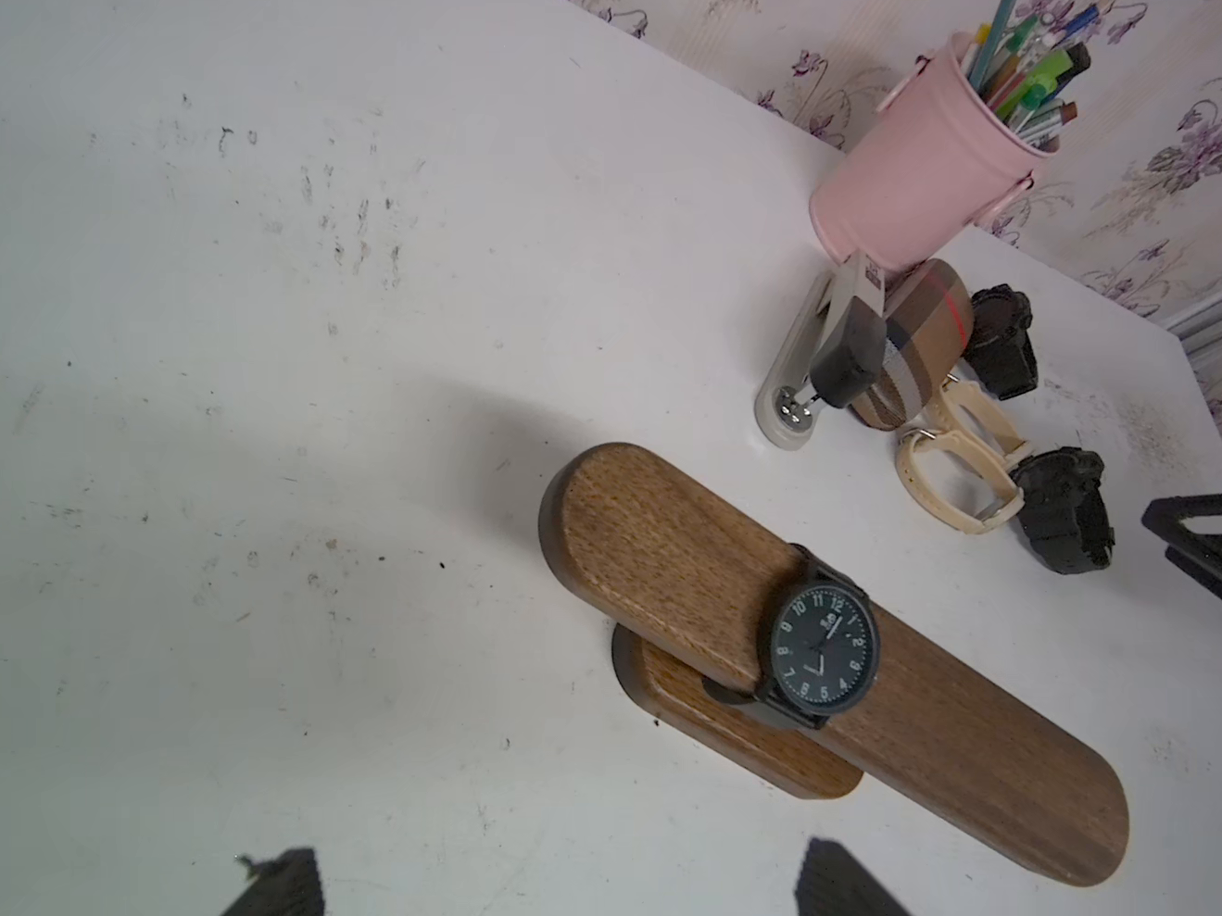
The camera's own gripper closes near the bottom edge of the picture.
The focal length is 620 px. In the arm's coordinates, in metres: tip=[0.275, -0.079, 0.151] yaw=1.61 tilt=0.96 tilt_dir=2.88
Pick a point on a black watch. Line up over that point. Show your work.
Black watch: at (818, 631)
Spot straight below the gripper: (406, 853)
Error right in the picture ≈ 0.110 m
Error up in the picture ≈ 0.061 m
Picture right, in the arm's axes = (cos(yaw), sin(yaw)) = (cos(1.61), sin(1.61)) = (-0.039, 0.999)
Picture up, in the arm's axes = (-sin(yaw), cos(yaw)) = (-0.999, -0.039)
Move = error right × picture right + error up × picture up = 0.110 × (-0.039, 0.999) + 0.061 × (-0.999, -0.039) = (-0.065, 0.108) m
New position = tip + move = (0.275, -0.079) + (-0.065, 0.108) = (0.210, 0.029) m
Length of the move = √((-0.065)² + 0.108²) = 0.126 m
Lined up before the move (within 0.02 m)? 0.126 ≥ 0.02, so no
